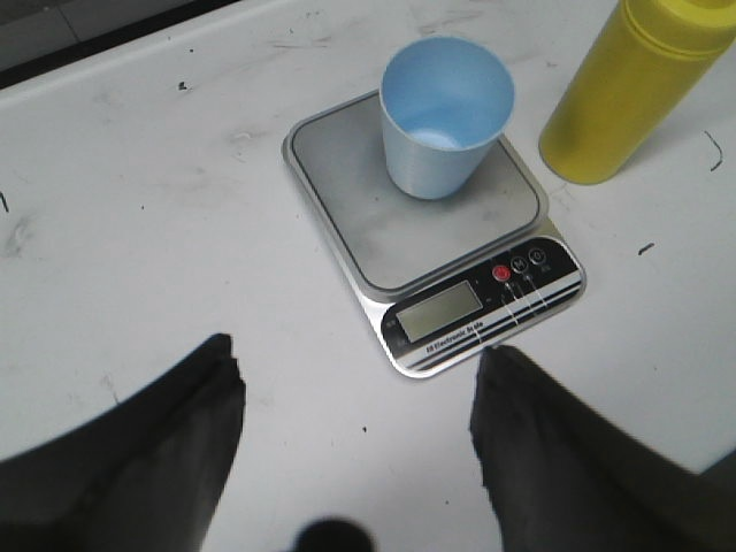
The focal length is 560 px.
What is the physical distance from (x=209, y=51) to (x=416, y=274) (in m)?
0.262

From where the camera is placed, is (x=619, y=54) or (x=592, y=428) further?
(x=619, y=54)

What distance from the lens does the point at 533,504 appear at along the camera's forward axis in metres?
0.092

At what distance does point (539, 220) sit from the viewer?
0.381 meters

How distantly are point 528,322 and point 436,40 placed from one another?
0.607ft

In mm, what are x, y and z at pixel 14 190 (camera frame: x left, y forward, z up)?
(256, 411, 43)

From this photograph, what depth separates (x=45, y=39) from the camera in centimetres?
43.6

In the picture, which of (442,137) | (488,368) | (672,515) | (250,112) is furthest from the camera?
(250,112)

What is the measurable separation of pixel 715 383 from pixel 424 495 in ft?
0.684

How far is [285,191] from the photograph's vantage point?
16.52 inches

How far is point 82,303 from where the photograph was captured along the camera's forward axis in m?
0.382

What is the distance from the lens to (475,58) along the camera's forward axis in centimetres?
32.7

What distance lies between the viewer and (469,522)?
340 millimetres

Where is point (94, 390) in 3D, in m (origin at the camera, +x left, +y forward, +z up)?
(0.174, 0.361, -0.089)

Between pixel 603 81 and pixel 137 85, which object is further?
pixel 137 85

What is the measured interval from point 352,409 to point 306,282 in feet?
0.302

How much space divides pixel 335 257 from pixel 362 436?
0.123 metres

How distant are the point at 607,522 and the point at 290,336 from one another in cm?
31.9

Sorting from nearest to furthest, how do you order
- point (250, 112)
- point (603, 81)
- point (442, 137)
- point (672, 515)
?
point (672, 515)
point (603, 81)
point (442, 137)
point (250, 112)

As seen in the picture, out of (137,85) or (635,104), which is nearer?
(635,104)

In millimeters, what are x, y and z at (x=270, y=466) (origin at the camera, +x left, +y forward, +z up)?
(60, 348, -132)

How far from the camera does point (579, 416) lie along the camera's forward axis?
86 millimetres

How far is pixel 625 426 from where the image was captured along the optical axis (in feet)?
1.199
